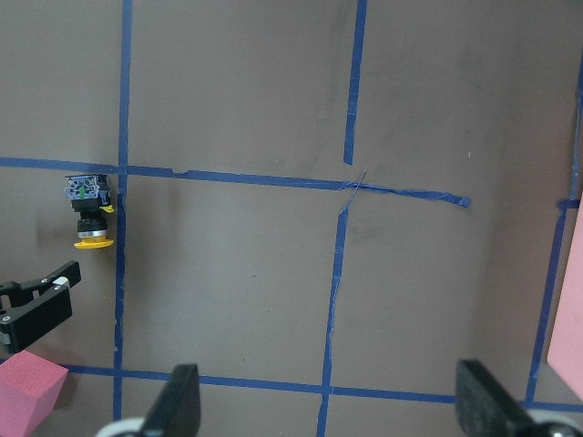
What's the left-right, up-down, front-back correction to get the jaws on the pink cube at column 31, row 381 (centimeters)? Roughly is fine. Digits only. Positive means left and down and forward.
[+30, +15, +27]
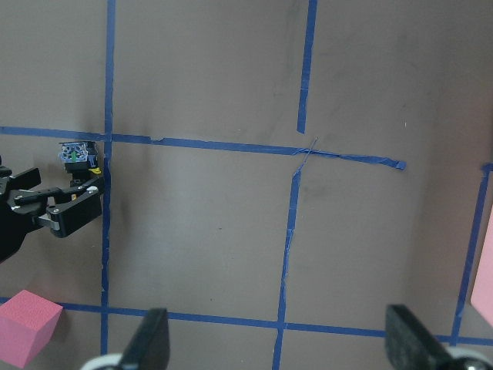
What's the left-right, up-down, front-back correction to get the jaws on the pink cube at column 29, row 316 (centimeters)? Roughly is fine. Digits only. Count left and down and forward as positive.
[+29, +14, +28]
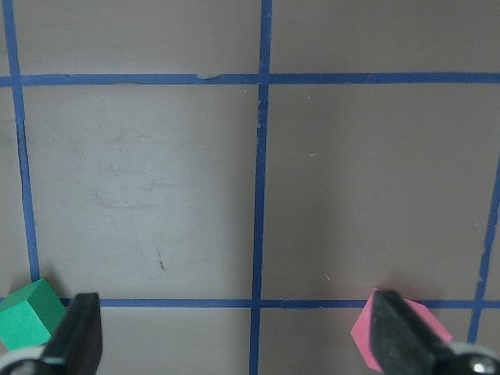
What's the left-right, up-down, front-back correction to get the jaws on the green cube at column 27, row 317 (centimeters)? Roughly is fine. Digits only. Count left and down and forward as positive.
[+19, +14, +25]
